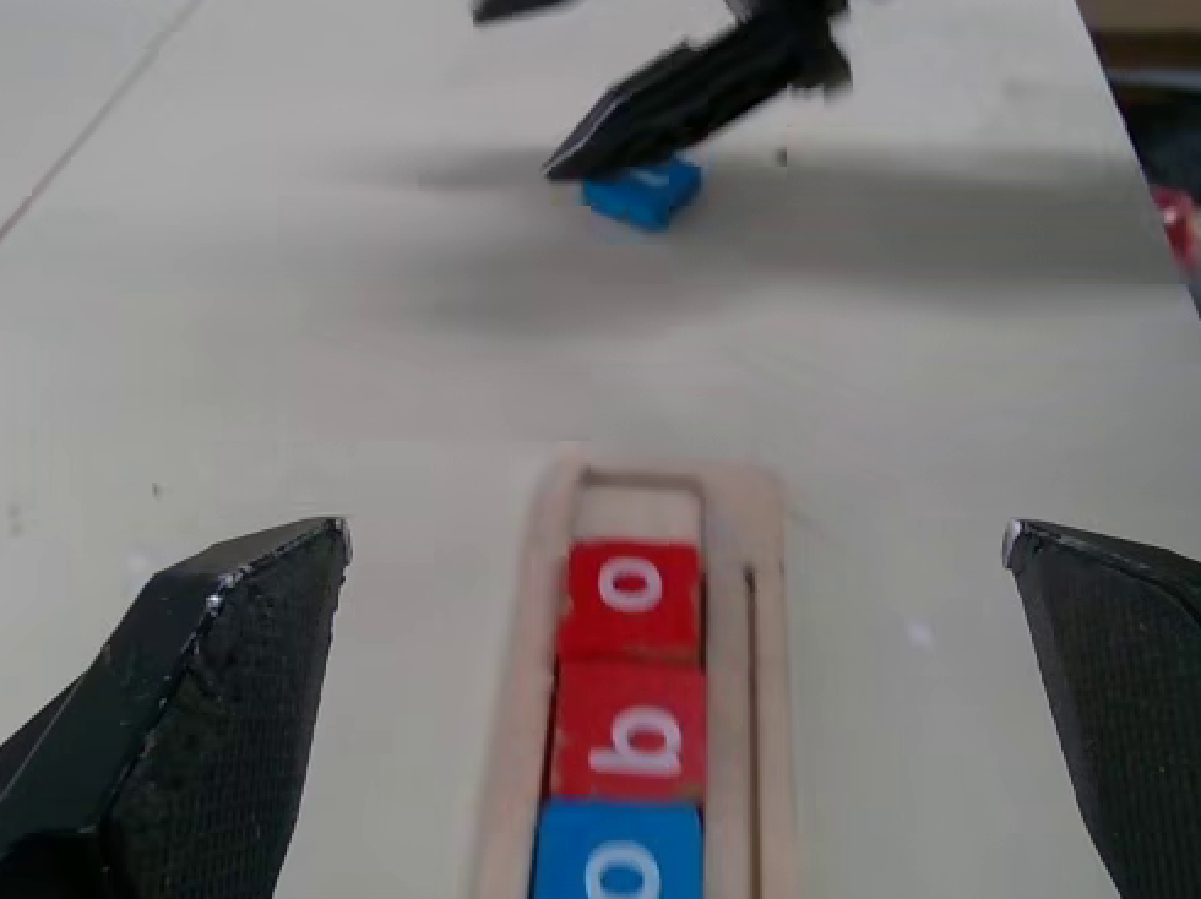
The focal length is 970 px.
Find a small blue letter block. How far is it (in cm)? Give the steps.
Location: (640, 192)
Edges: (600, 212), (701, 185)
Span in the image = sqrt((701 - 600)**2 + (212 - 185)**2) = 105 px
Actual span ~ 3.5 cm
Distance from the camera = focal length * actual span / span in the image = 970 * 3.5 / 105 = 32.3 cm
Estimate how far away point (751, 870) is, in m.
0.19
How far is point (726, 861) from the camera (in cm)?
18.6
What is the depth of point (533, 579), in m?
0.23
